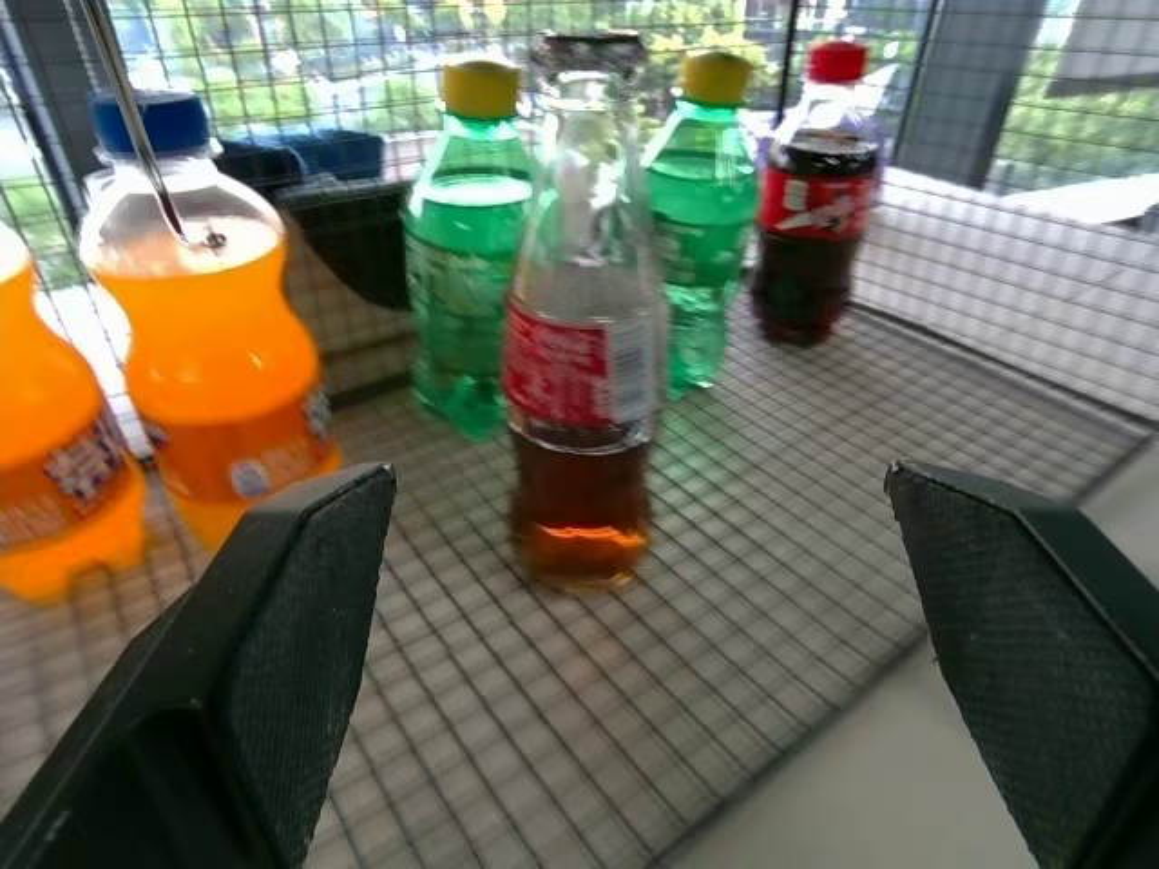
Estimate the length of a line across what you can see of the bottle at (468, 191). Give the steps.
Real size ~ 16.0 cm
Opposite edges: (443, 415), (484, 61)
Size in pixels = sqrt((484 - 443)**2 + (415 - 61)**2) = 356 px
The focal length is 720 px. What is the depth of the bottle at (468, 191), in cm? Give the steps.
Distance = focal length * real size / size in pixels = 720 * 16.0 / 356 = 32.4 cm
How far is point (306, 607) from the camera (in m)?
0.071
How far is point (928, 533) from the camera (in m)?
0.092
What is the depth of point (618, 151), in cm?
20.4
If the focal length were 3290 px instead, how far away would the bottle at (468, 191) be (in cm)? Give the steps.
Distance = focal length * real size / size in pixels = 3290 * 16.0 / 356 = 147.9 cm
